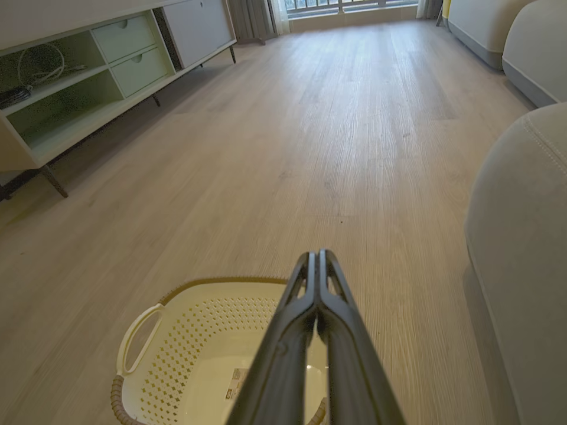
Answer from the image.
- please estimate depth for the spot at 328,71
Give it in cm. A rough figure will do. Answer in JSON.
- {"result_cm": 195}
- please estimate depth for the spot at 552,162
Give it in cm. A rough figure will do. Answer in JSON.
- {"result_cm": 30}
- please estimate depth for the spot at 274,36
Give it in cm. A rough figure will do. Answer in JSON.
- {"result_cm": 336}
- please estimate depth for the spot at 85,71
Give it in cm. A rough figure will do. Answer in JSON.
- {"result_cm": 130}
